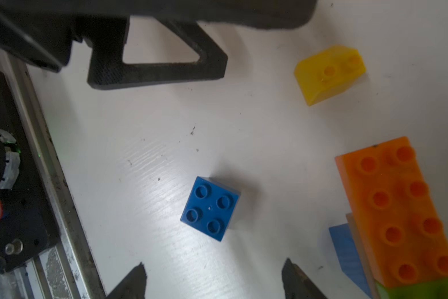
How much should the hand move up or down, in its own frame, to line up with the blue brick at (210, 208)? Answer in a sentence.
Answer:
Measured in the wrist cam image, the blue brick at (210, 208)'s vertical distance from the end effector's aim line is 1.1 cm up.
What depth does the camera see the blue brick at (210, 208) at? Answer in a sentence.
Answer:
In this image, the depth of the blue brick at (210, 208) is roughly 12.6 cm.
